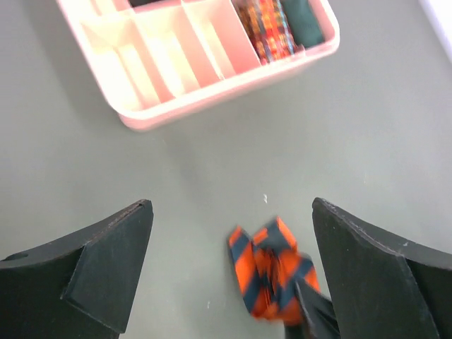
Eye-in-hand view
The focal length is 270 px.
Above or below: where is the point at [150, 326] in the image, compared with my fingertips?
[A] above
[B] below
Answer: B
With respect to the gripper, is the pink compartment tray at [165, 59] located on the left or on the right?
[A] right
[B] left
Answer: B
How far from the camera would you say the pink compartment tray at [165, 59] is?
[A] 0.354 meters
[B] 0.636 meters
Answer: A
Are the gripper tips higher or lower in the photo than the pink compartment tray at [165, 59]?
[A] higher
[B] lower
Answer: B
